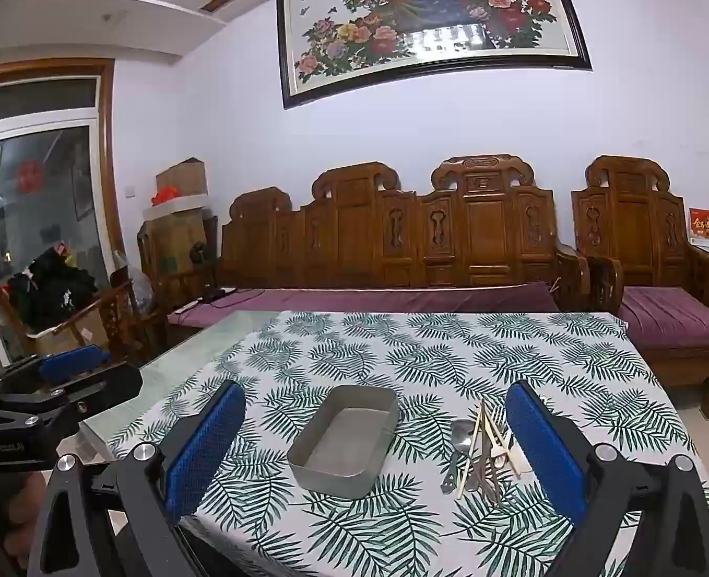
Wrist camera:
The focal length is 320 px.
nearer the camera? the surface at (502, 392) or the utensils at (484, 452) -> The utensils at (484, 452) is nearer the lens.
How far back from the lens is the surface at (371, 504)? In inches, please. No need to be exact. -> The surface at (371, 504) sits about 14 in away.
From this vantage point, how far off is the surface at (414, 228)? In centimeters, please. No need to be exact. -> Looks like 163 cm.
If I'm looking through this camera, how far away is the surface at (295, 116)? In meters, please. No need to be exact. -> Around 1.80 m.
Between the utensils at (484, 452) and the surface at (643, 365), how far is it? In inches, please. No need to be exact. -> Around 18 in, point to point.
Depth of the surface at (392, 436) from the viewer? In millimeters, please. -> Looks like 488 mm.
